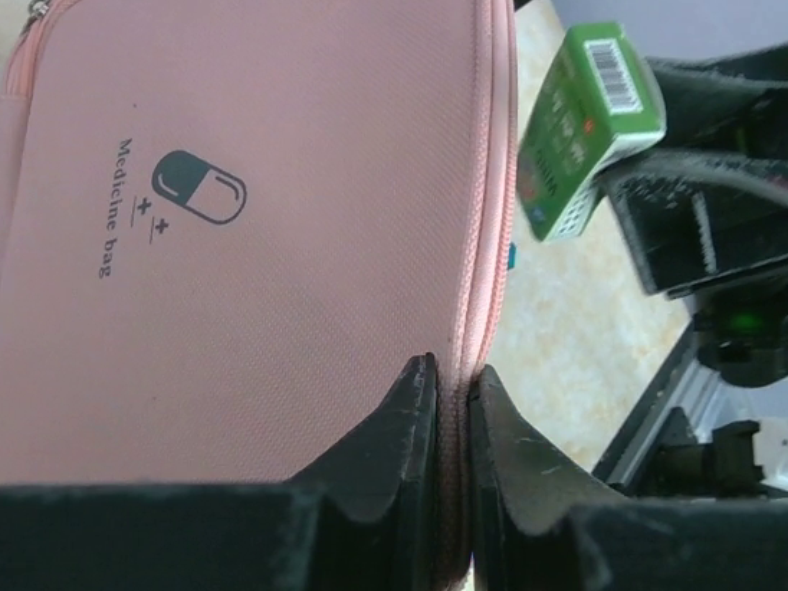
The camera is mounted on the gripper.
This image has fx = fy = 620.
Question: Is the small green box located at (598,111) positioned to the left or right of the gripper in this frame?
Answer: Right

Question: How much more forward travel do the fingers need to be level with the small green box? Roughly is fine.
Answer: 5 cm

